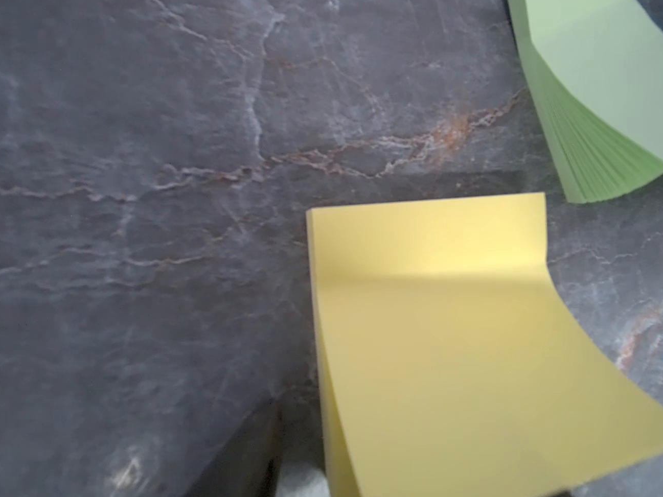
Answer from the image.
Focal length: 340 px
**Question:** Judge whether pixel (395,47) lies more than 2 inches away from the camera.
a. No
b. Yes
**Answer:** b

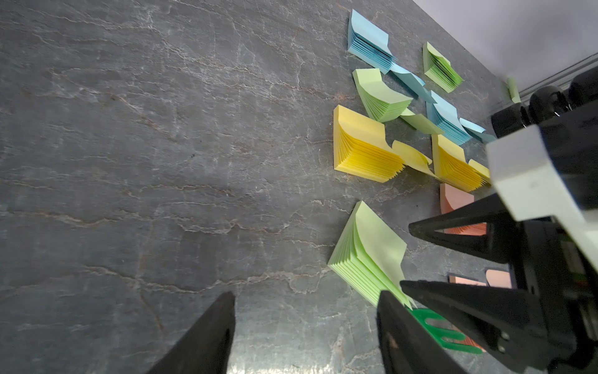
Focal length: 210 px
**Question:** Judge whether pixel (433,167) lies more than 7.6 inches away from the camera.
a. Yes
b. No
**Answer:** a

